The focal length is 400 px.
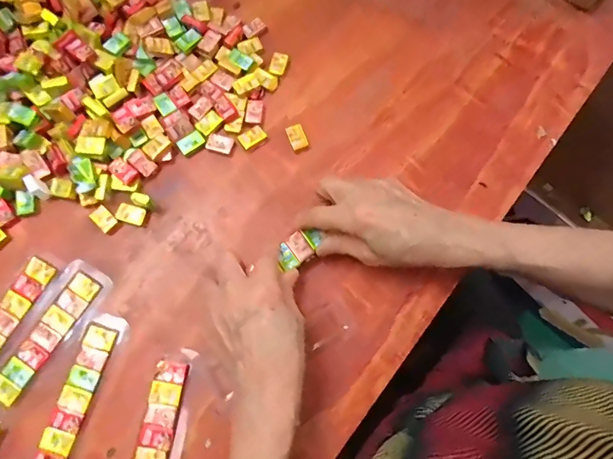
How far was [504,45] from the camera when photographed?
44.6cm

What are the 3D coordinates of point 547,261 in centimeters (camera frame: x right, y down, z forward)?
(18.6, 2.5, 31.0)

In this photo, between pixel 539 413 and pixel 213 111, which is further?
pixel 213 111

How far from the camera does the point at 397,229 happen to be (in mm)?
311

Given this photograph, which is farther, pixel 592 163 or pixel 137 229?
pixel 592 163

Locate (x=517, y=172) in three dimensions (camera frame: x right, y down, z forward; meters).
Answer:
(0.212, -0.057, 0.403)

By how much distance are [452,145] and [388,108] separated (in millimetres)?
76

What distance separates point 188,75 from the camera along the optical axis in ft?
1.37

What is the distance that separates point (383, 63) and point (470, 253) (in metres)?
0.24

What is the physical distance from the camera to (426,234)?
311mm

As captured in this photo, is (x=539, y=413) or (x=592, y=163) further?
(x=592, y=163)

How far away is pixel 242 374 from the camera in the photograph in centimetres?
28.6

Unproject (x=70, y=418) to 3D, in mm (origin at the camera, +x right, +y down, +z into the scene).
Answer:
(-196, 157, 332)

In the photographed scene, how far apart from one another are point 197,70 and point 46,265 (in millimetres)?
239

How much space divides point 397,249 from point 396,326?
8.6cm

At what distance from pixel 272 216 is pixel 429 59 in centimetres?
24.5

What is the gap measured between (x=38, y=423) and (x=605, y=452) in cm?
40.0

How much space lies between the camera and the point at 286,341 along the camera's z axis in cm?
29.0

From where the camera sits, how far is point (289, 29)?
1.467ft

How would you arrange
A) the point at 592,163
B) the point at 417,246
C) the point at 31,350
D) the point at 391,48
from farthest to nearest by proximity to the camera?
the point at 592,163 > the point at 391,48 > the point at 31,350 > the point at 417,246

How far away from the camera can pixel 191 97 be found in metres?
0.42

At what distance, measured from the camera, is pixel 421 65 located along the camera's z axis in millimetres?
434

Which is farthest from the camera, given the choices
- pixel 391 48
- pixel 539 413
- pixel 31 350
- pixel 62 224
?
pixel 391 48
